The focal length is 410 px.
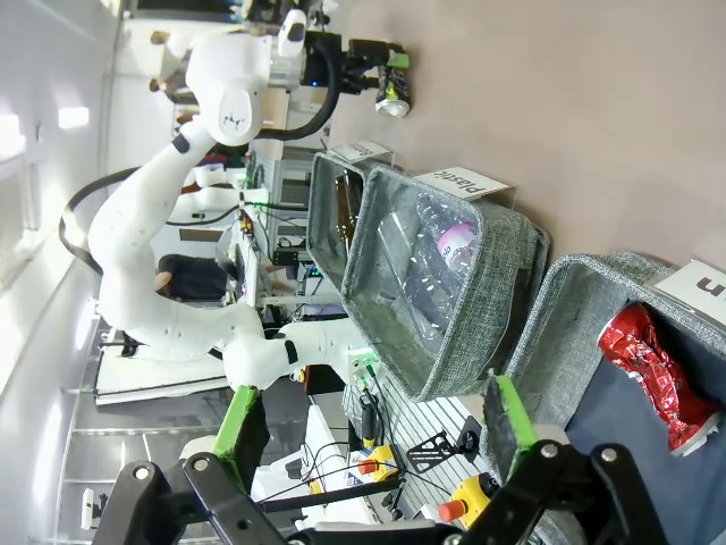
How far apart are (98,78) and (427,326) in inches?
199.33

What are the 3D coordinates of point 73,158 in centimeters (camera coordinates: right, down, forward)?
(-291.7, -122.4, 329.8)

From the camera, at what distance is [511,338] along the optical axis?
41.5 cm

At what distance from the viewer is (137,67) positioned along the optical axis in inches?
166.83

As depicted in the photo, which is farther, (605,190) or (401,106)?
(401,106)

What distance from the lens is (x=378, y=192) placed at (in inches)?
23.97

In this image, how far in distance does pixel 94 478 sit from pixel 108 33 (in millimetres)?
4893

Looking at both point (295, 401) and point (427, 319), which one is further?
point (295, 401)

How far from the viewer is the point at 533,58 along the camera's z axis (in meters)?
0.392

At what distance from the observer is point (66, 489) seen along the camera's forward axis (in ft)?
8.118

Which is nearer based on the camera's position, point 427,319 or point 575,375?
point 575,375

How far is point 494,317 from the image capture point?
0.394 metres

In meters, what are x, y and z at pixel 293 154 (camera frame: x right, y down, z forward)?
(-0.437, -0.780, 2.470)

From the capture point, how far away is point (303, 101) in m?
2.556

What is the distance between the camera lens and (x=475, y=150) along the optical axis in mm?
503

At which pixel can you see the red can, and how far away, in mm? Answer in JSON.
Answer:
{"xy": [649, 378], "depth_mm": 251}

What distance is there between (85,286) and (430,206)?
4745mm

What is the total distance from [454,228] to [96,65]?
5.004 m
